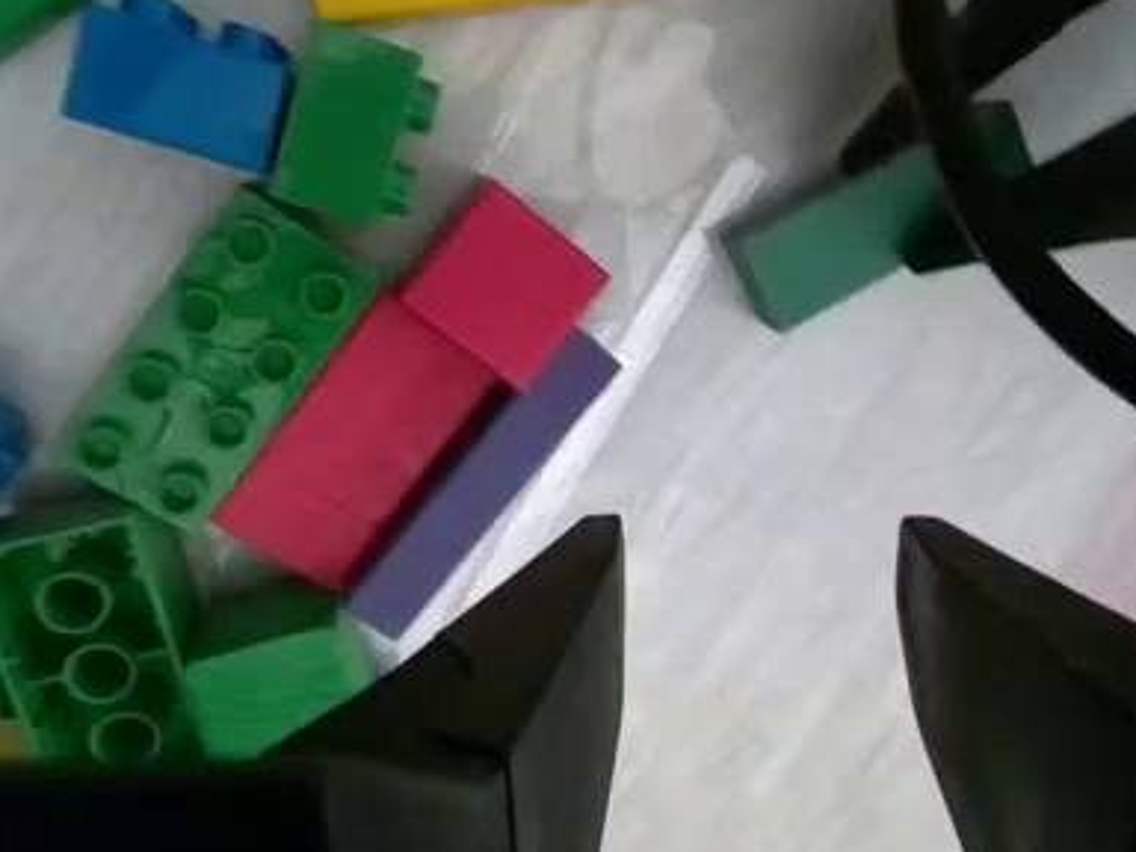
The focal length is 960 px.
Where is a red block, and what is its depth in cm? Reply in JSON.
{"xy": [504, 288], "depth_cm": 18.4}
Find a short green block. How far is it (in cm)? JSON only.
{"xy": [282, 664], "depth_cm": 19.1}
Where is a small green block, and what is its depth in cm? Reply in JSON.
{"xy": [267, 294], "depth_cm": 18.3}
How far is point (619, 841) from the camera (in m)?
0.259
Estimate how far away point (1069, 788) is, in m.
0.069
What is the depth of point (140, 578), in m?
0.194
